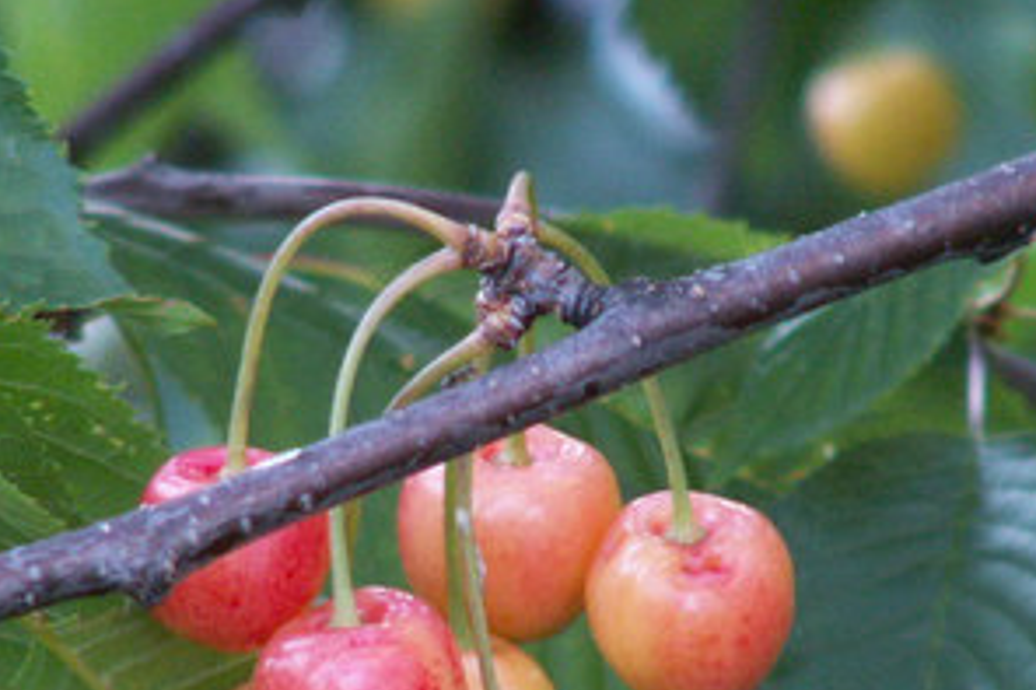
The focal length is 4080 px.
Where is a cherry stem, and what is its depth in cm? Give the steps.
Location: (348, 404)
Endpoints: (330, 621), (421, 215)
Span in pixels = √((421 − 330)² + (621 − 215)²) = 416 px
True span ≈ 3.6 cm
Depth = focal length × true span / span in pixels = 4080 × 3.6 / 416 = 35.3 cm
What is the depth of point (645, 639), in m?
0.360
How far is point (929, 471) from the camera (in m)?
0.447
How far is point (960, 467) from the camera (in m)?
0.447
